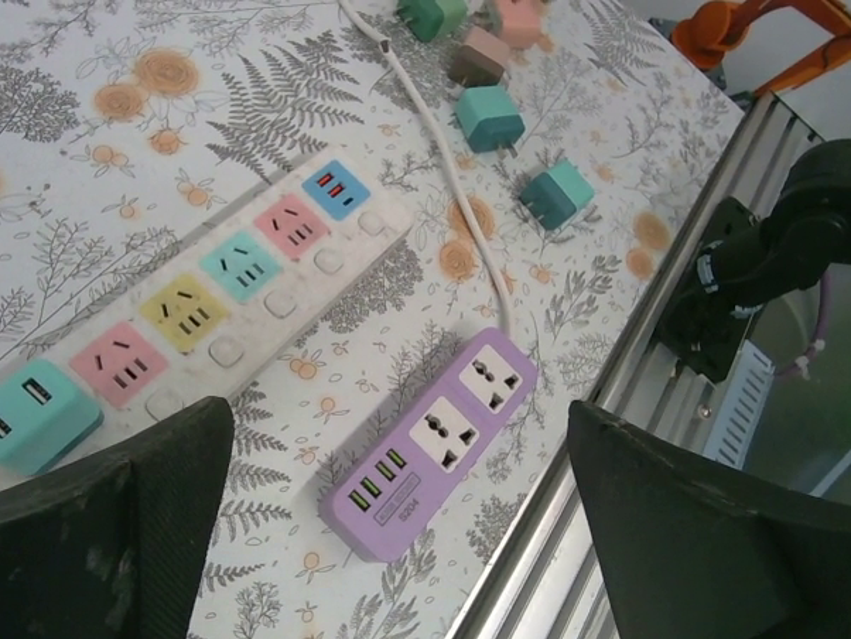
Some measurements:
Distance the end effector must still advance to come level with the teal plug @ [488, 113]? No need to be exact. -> 0.33m.
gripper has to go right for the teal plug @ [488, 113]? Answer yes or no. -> Yes
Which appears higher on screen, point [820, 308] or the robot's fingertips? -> Point [820, 308].
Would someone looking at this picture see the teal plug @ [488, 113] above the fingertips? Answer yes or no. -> Yes.
